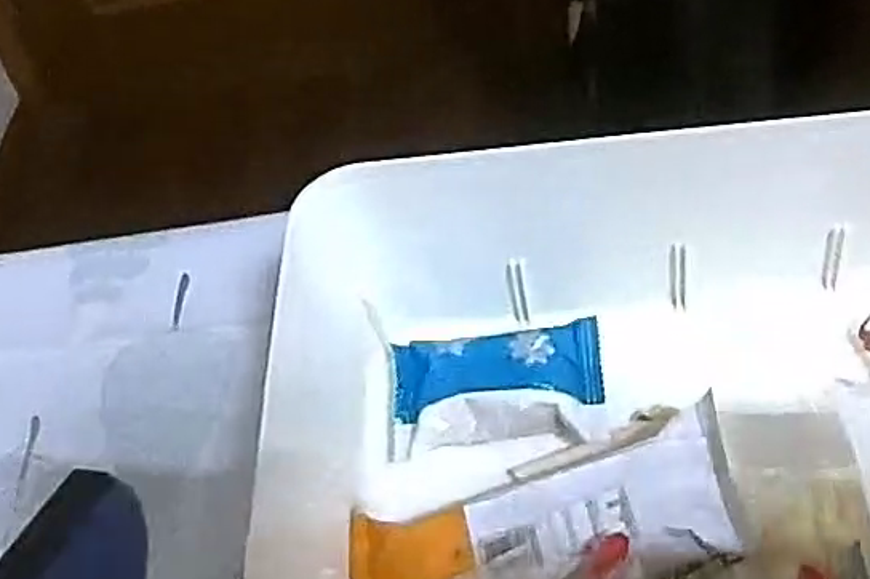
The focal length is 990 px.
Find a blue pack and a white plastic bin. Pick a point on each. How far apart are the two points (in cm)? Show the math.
Blue pack: pixel (549, 357), depth ~ 33.6 cm
White plastic bin: pixel (726, 263), depth ~ 35.8 cm
Offset across the image ~ 7.2 cm
Depth offset = 35.8 - 33.6 = 2.2 cm
Distance = sqrt(offset across the image**2 + depth offset**2) = sqrt(7.2**2 + 2.2**2) = 7.5 cm
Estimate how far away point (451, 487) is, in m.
0.32
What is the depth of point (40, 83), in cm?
150.4
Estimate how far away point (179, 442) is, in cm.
35.3
